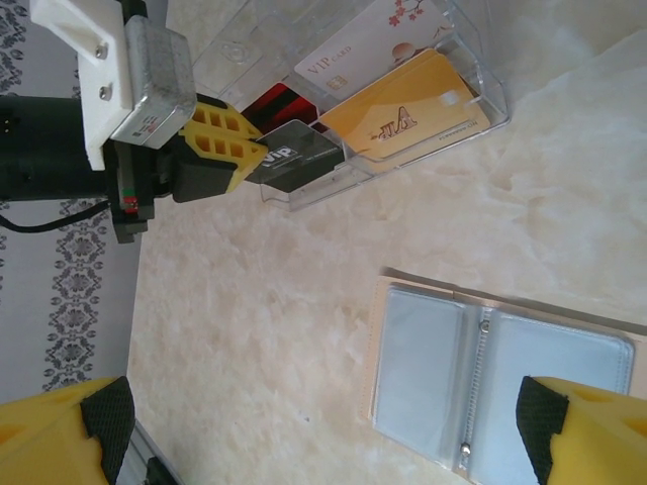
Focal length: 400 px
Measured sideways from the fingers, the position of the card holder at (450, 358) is three inches to the right.
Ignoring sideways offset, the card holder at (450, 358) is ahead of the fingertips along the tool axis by four inches.
